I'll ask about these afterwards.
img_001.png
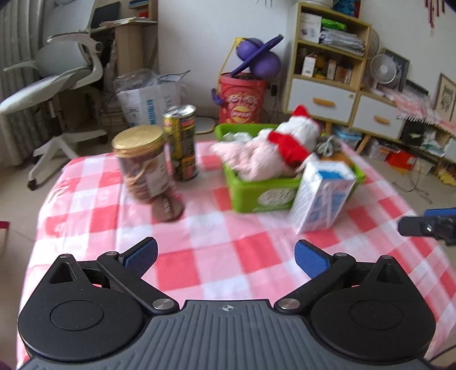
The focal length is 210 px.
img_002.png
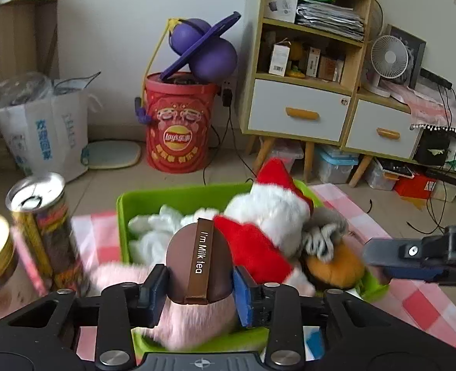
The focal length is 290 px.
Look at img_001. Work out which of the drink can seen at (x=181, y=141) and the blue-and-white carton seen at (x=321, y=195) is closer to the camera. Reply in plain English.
Of the drink can seen at (x=181, y=141) and the blue-and-white carton seen at (x=321, y=195), the shallower in depth is the blue-and-white carton.
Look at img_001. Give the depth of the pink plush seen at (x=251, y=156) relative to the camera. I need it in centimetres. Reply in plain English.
Looking through the camera, the pink plush seen at (x=251, y=156) is about 29.1 cm away.
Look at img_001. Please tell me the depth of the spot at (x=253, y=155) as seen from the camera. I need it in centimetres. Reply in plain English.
The distance from the camera to the spot at (x=253, y=155) is 29.2 cm.
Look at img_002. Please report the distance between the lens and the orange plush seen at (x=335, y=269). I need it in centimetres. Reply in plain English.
The scene depth at the orange plush seen at (x=335, y=269) is 25.7 cm.
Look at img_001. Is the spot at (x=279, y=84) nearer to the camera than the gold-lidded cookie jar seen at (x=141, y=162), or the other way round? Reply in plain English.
Between the gold-lidded cookie jar seen at (x=141, y=162) and the spot at (x=279, y=84), the one more in the foreground is the gold-lidded cookie jar seen at (x=141, y=162).
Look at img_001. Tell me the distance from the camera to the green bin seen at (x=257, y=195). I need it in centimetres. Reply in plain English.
The range from the camera to the green bin seen at (x=257, y=195) is 31.2 cm.
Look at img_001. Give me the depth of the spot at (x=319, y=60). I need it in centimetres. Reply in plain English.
Looking through the camera, the spot at (x=319, y=60) is about 92.7 cm away.
